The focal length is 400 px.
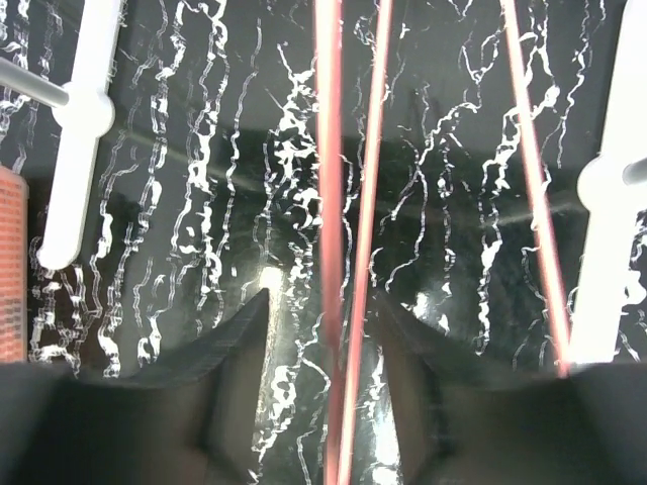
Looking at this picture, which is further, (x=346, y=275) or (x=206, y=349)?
(x=346, y=275)

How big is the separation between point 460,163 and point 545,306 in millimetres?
160

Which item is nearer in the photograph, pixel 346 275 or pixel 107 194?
pixel 346 275

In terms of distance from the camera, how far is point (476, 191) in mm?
390

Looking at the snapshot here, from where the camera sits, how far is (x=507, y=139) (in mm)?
385

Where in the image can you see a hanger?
(326, 152)

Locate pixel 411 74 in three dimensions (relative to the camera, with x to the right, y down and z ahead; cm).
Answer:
(8.7, -17.8, 40.5)

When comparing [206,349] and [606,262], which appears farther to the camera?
[606,262]

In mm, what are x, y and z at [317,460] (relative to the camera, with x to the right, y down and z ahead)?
(-10, 224, 413)

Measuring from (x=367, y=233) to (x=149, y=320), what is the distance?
10.63 inches

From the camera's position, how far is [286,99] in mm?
430

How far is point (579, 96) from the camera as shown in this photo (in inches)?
14.71

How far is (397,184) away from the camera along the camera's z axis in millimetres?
405

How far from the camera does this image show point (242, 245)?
17.13 inches

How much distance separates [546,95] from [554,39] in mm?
55

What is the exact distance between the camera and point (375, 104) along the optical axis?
408mm

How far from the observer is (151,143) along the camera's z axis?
18.12 inches

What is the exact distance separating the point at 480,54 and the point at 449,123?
2.98 inches
